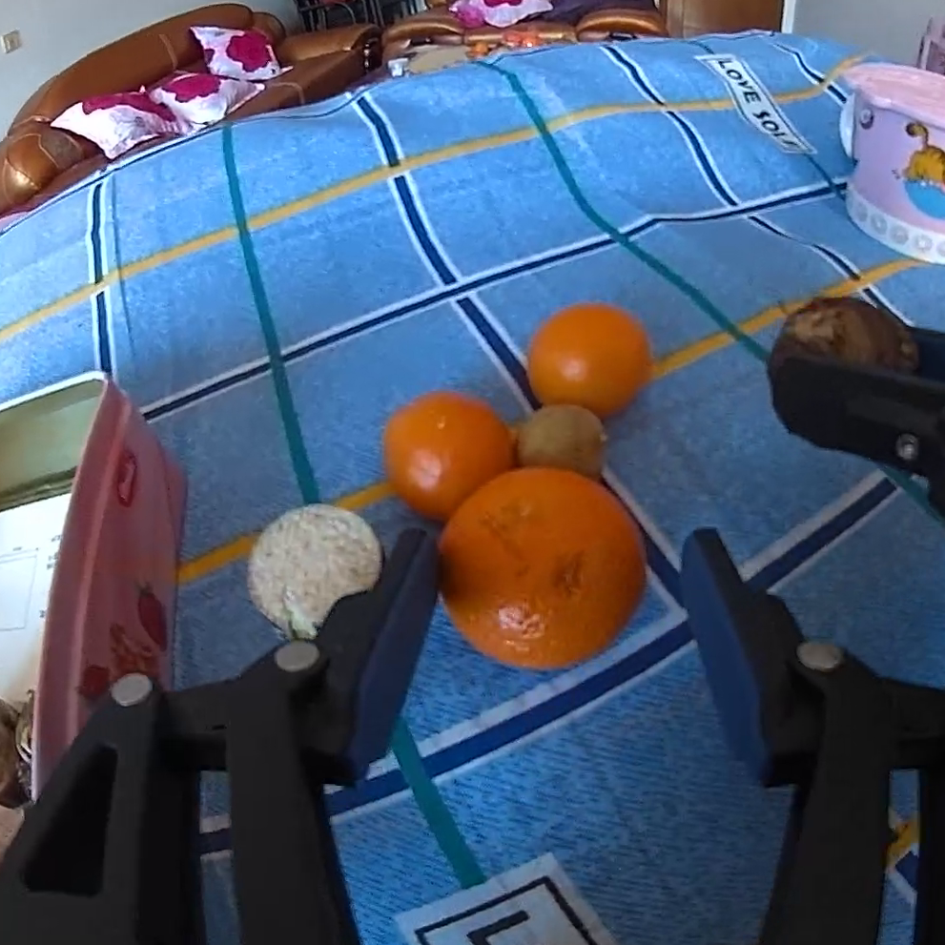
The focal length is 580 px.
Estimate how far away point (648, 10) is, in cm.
267.3
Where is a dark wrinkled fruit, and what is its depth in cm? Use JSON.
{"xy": [842, 327], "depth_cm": 12.3}
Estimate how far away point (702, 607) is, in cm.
9.8
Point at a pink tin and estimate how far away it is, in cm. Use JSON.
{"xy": [933, 147], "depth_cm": 21.2}
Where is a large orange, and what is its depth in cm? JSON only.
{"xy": [540, 560], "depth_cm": 11.2}
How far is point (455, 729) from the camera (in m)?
0.12
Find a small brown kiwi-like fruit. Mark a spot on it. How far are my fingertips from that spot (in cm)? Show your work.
Where the fingertips would meet: at (556, 549), depth ≈ 13.1 cm
Small brown kiwi-like fruit: at (562, 435), depth ≈ 15.2 cm
Ahead = object depth - fingertip depth = 15.2 - 13.1 = 2.1 cm
Right of the fingertips ≈ 0.1 cm
Down from the fingertips ≈ -2.5 cm
Distance = sqrt(ahead^2 + right^2 + down^2) = sqrt(2.1^2 + 0.1^2 + (-2.5)^2) = 3.3 cm
